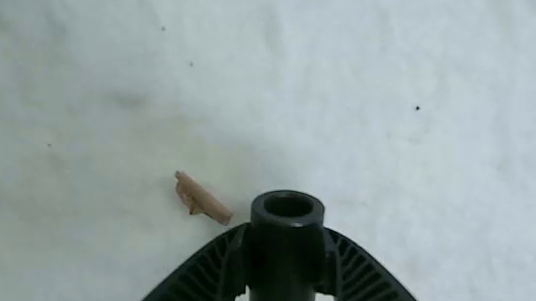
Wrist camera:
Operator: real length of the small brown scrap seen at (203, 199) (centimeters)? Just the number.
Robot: 2.1
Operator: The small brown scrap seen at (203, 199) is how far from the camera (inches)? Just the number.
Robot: 5.5
